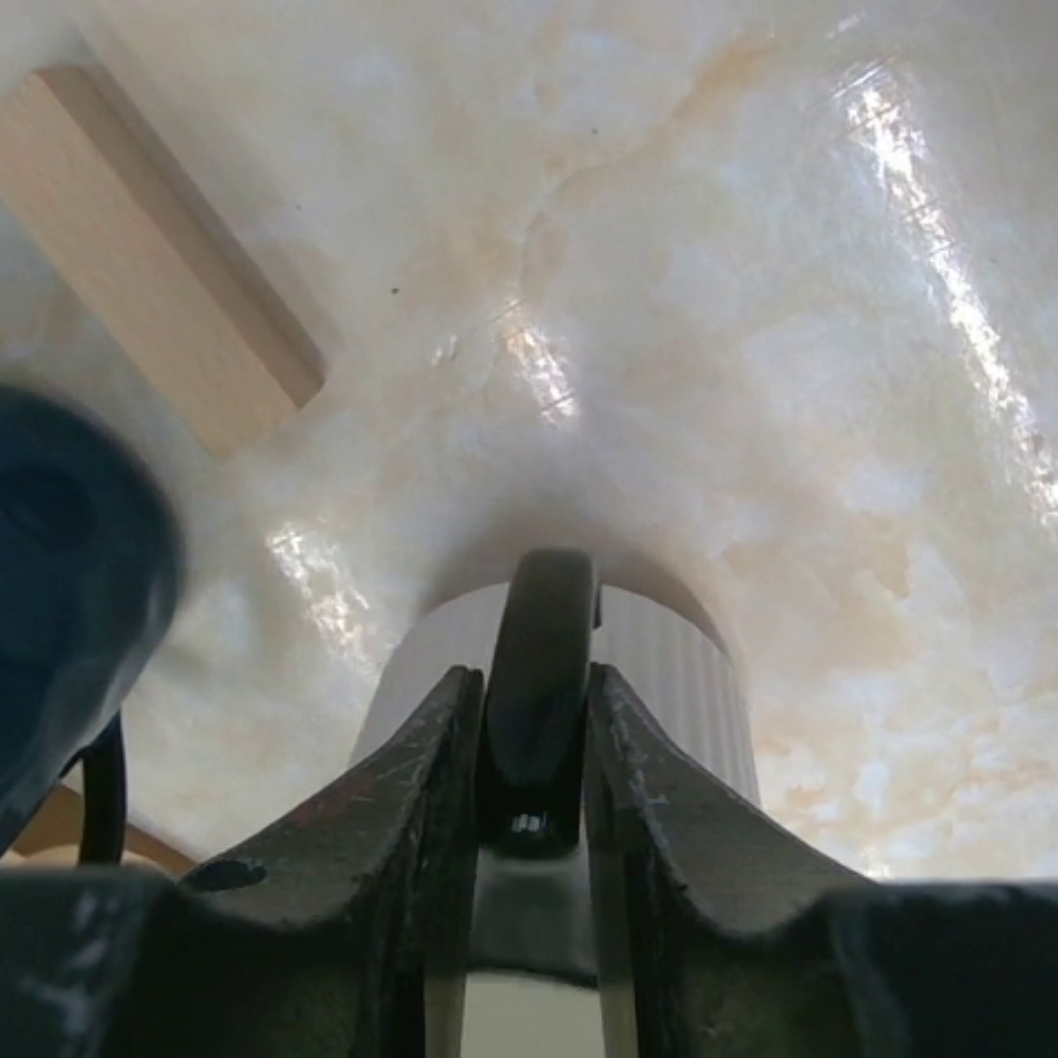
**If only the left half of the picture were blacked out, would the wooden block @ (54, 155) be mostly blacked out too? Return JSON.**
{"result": "yes"}

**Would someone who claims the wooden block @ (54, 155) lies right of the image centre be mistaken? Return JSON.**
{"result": "yes"}

